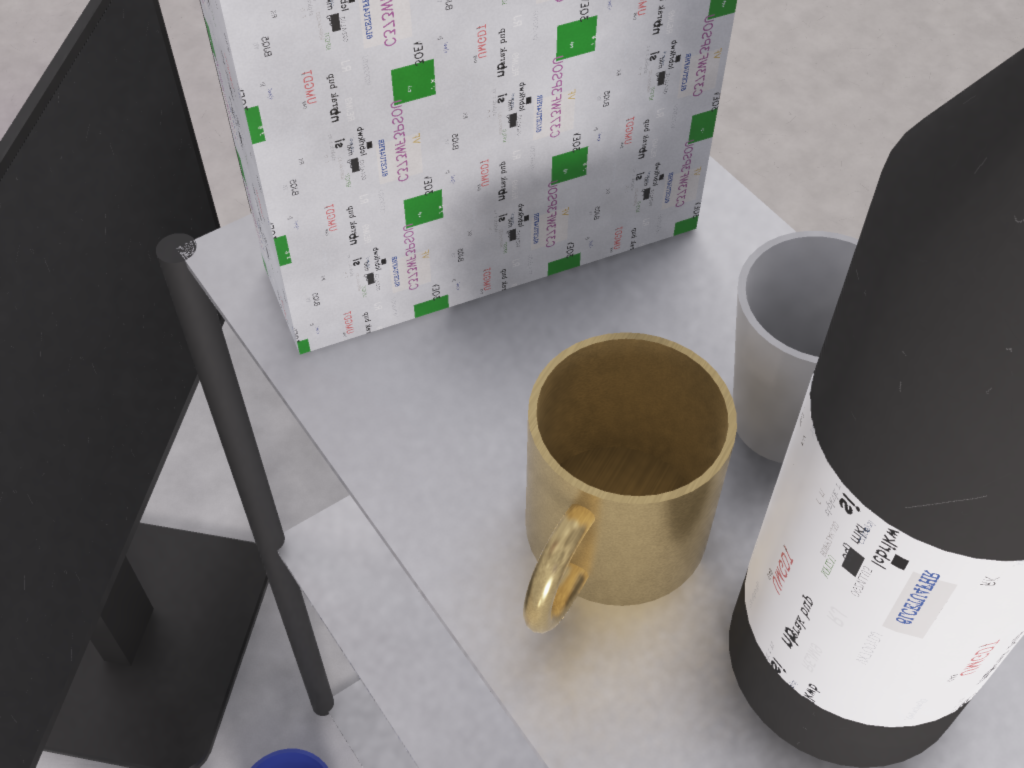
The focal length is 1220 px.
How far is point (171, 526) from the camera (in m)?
1.149
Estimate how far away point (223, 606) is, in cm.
108.9
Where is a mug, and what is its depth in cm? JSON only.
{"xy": [622, 445], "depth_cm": 50.9}
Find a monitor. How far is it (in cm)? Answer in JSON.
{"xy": [105, 418], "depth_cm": 90.7}
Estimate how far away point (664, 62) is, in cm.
49.4
